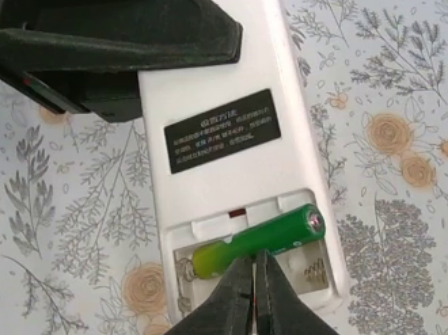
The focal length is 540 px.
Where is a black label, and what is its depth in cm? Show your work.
Location: (221, 130)
Edges: (167, 150), (276, 112)
Size in pixels = sqrt((276 - 167)**2 + (150 - 112)**2) = 115 px
Real size ~ 3.6 cm
Distance from the camera = focal length * real size / size in pixels = 540 * 3.6 / 115 = 16.9 cm
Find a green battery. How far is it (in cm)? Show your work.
Location: (262, 239)
Edges: (192, 264), (322, 218)
Size in pixels = sqrt((322 - 192)**2 + (264 - 218)**2) = 138 px
Real size ~ 4.1 cm
Distance from the camera = focal length * real size / size in pixels = 540 * 4.1 / 138 = 16.0 cm
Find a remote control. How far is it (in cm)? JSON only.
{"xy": [217, 178], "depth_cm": 16.0}
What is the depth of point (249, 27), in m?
0.169
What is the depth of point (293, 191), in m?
0.152
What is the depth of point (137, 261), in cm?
40.8
